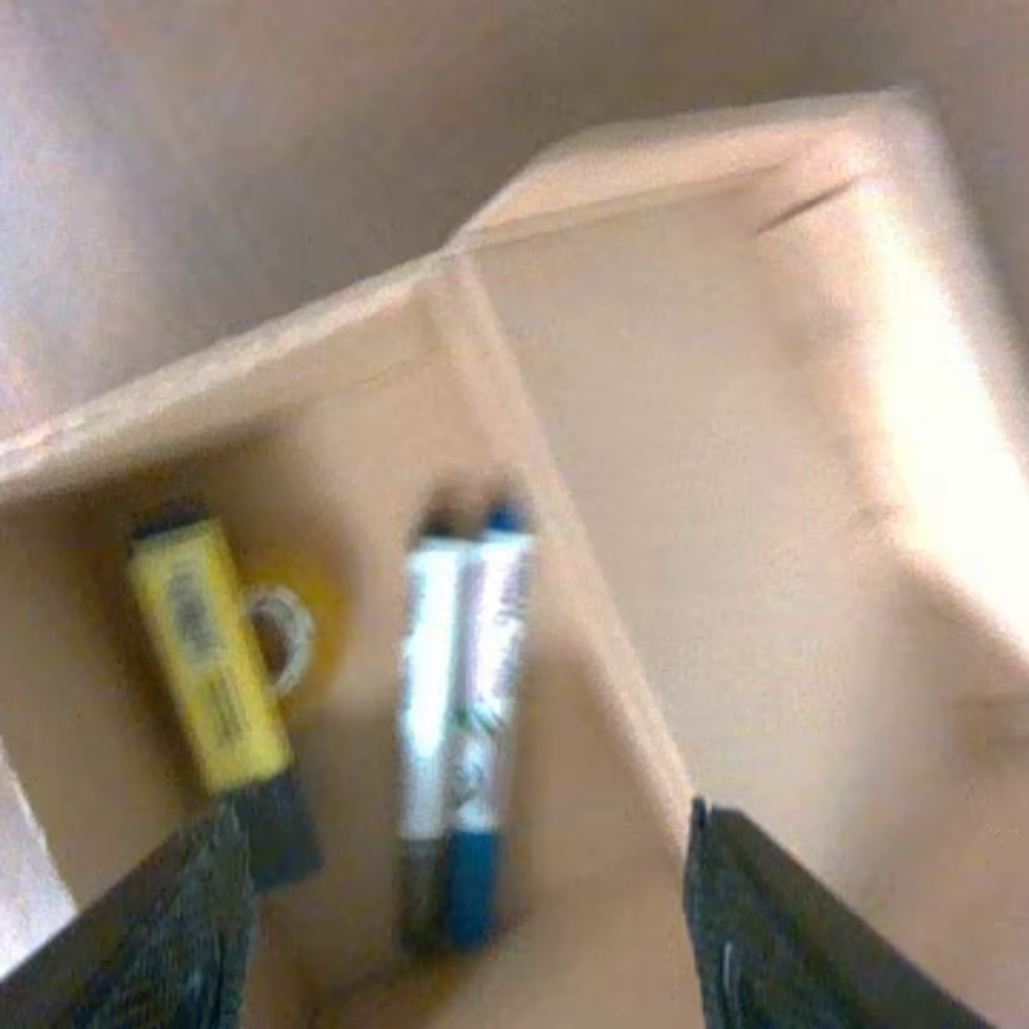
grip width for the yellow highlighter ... 2.6 cm
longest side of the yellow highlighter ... 11.5 cm
